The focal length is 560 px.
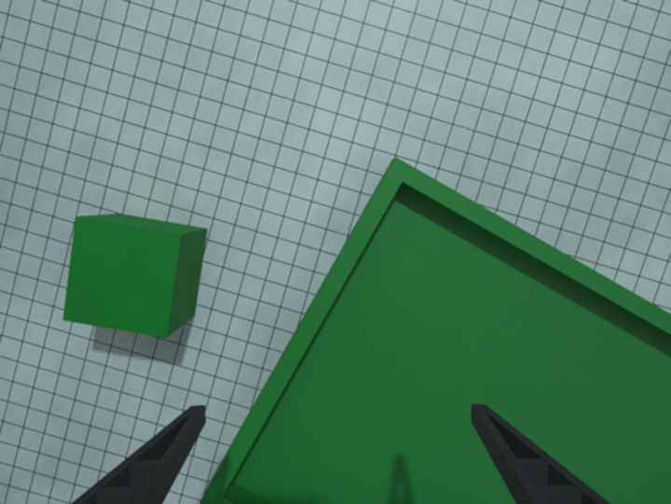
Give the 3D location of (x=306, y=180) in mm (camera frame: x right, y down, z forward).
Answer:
(-12, -30, 231)

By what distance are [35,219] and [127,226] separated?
66mm

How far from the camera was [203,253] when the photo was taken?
9.19 inches

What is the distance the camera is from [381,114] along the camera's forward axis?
22.7 cm

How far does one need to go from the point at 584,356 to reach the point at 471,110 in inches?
4.42

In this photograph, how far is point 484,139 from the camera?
22.8 cm

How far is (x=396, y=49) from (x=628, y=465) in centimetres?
19.9

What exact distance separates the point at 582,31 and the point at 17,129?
0.23 meters

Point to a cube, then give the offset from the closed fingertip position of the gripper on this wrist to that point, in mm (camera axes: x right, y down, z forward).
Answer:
(133, 273), offset (-72, -31, 63)

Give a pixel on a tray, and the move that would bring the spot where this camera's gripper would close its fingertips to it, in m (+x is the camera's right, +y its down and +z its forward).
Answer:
[450, 351], offset (0.048, 0.003, 0.099)

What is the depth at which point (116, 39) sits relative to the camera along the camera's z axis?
226mm

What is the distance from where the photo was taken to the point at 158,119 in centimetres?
22.9

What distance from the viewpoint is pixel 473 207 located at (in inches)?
8.38

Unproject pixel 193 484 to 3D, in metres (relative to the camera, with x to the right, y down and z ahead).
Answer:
(-0.062, 0.102, 0.244)

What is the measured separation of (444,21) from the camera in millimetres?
223

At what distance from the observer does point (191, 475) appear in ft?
0.80
